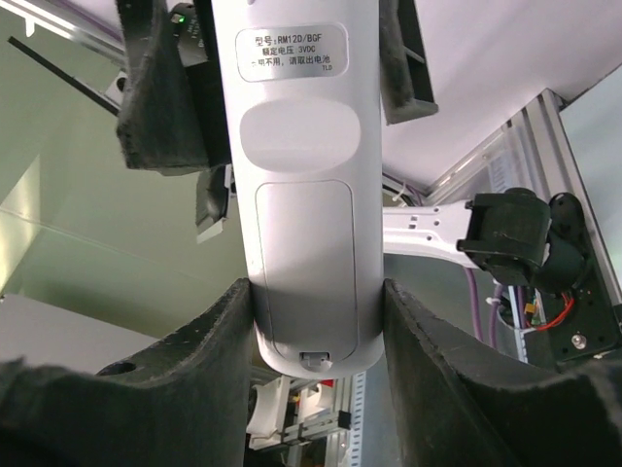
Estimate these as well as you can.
Q: longest dimension the small label
In cm, please. A rough figure will do.
A: 3
Q: How far does the camera sit from the small label (cm)? A rough figure will do.
A: 11
